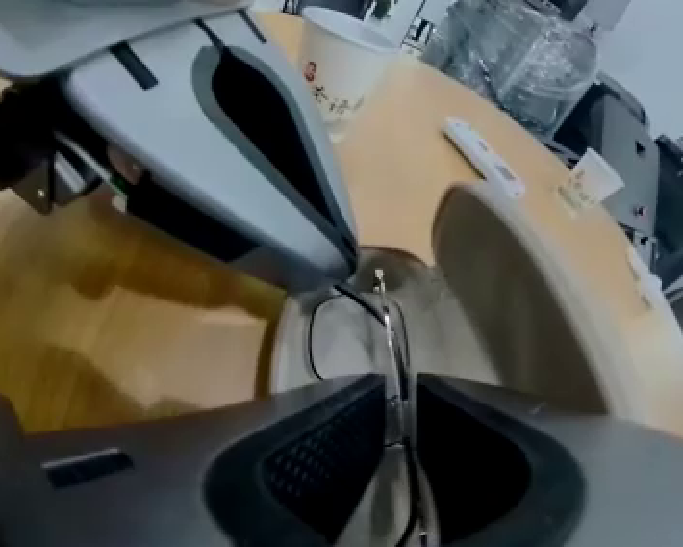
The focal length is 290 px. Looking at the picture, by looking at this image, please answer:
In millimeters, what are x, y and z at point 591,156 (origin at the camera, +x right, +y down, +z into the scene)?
(340, -156, 285)

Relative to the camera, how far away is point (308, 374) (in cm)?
13.4

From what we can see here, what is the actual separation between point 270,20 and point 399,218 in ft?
1.44

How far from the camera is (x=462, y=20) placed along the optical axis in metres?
0.88

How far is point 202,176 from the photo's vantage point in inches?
2.73

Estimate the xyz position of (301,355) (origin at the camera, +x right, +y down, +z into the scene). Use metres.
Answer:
(-0.019, 0.038, 0.135)

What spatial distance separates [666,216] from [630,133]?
0.64 meters

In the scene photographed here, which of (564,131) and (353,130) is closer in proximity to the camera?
(353,130)

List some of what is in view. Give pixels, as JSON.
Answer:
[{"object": "lid", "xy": [503, 314]}]

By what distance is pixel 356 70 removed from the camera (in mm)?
166

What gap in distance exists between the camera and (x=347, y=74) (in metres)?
0.17

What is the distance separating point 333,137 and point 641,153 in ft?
3.16

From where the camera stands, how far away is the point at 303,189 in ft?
0.36

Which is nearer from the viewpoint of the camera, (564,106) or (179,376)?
(179,376)

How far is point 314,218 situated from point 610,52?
2784mm

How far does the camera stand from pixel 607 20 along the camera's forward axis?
1045mm

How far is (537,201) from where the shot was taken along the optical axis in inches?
12.36

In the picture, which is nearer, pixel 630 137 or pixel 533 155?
pixel 533 155
